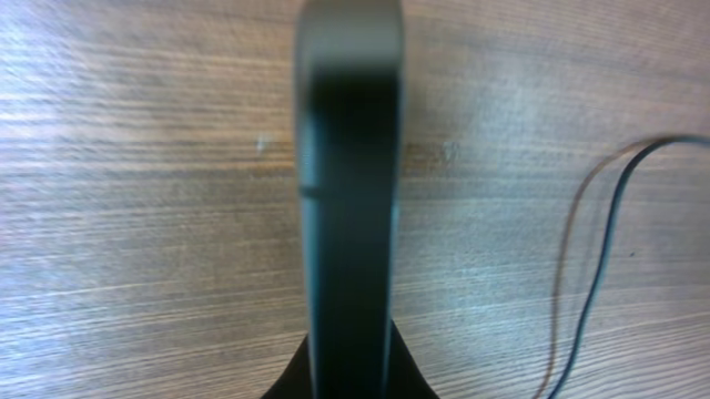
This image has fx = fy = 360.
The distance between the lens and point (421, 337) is 197 mm.
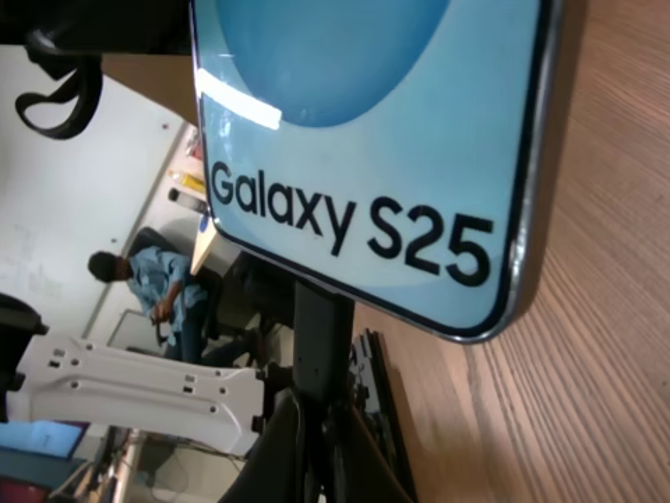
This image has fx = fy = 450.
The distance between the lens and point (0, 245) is 2453 mm.
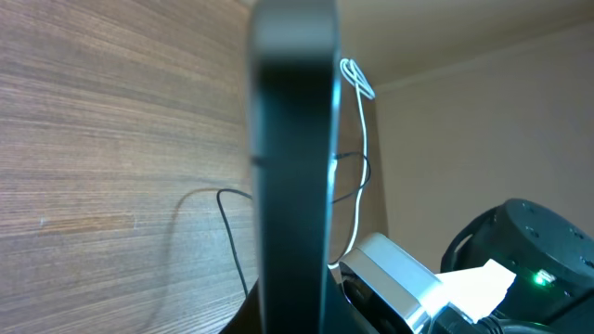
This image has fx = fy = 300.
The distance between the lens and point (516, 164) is 736 mm.
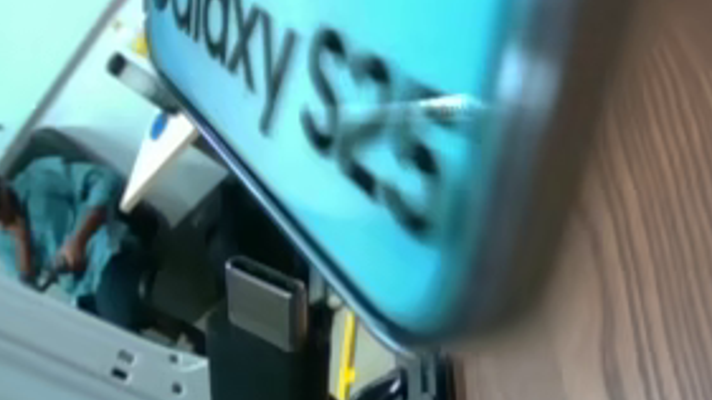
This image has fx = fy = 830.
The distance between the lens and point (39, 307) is 383 mm.
